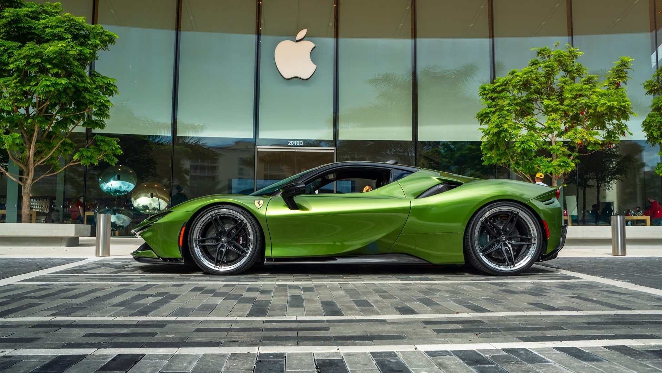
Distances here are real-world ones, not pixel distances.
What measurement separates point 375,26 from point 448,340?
42.5 ft

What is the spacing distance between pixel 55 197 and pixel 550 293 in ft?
40.4

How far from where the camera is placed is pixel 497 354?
6.66ft

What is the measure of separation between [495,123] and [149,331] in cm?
961

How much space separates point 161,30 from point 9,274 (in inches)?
398

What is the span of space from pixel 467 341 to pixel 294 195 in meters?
2.75

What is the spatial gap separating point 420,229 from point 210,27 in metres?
11.2

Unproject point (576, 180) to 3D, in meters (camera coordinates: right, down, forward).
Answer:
(7.31, -0.17, 12.69)

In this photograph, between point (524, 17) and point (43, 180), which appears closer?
point (43, 180)

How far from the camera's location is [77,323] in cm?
260

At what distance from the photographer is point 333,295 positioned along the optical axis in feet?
11.9

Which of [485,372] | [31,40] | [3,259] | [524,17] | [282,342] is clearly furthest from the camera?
[524,17]

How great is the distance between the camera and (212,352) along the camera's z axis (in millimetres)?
2055

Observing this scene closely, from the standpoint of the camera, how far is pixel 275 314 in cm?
288

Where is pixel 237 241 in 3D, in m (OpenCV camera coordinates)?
(-1.04, 0.61, 4.73)

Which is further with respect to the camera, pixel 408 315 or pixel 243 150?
pixel 243 150

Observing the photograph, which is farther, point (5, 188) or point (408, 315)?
point (5, 188)

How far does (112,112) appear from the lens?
12.3 m

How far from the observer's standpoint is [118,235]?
11.7 m

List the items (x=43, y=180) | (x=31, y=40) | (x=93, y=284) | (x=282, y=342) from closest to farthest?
1. (x=282, y=342)
2. (x=93, y=284)
3. (x=31, y=40)
4. (x=43, y=180)

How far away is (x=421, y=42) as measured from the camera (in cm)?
1361

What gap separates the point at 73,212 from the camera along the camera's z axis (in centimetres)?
1167

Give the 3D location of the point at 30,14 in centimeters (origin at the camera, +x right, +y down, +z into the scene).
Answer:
(-655, -375, 930)
